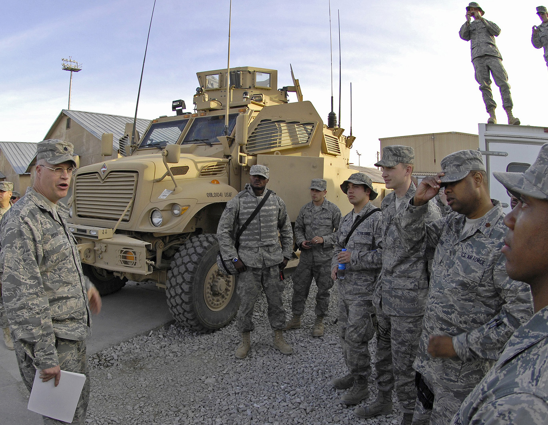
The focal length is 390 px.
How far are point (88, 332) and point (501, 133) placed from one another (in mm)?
4288

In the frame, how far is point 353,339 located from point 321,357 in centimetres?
94

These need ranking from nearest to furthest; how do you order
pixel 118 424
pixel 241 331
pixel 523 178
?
pixel 523 178 < pixel 118 424 < pixel 241 331

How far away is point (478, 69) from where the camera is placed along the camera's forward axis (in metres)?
5.44

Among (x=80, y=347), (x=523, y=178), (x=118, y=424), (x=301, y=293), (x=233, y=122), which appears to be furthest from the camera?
(x=233, y=122)

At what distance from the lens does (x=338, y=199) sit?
5.54 m

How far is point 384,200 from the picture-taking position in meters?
2.76

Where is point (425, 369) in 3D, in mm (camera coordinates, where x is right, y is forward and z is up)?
(698, 1810, -727)

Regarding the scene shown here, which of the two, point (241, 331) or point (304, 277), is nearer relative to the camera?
point (241, 331)

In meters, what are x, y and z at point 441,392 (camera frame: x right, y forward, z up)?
(0.75, 1.75, -0.80)

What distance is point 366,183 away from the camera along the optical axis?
3215 mm

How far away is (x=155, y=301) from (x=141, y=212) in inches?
65.9

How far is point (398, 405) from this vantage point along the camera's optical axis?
2.73m

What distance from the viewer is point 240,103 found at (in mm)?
5882

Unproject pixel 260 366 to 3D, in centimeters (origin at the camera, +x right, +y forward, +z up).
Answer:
(-12, 354, -139)

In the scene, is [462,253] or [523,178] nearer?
[523,178]

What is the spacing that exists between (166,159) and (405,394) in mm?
3223

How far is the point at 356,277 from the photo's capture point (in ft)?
9.76

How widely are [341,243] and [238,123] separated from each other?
2.32m

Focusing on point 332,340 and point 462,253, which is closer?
point 462,253

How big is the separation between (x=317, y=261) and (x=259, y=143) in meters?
2.00

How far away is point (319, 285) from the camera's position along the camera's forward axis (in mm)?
4427

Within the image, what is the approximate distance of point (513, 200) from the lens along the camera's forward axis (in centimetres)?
161
